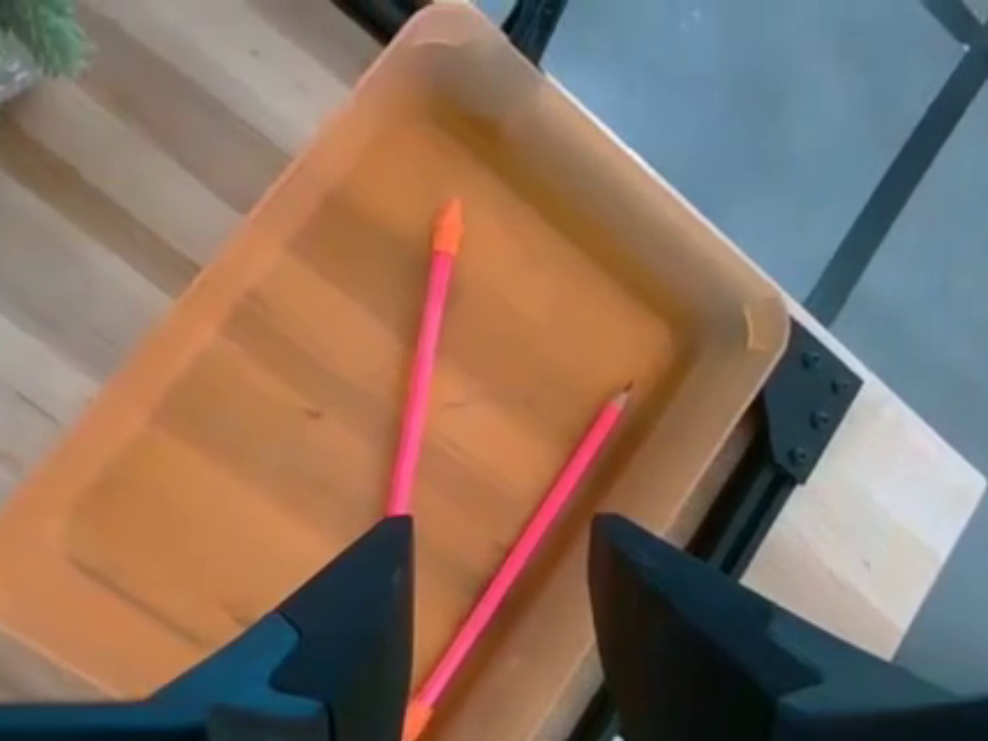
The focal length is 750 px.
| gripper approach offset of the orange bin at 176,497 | 17.1 centimeters |
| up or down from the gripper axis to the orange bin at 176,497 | Down |
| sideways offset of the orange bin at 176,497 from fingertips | Left 11.6 centimeters |
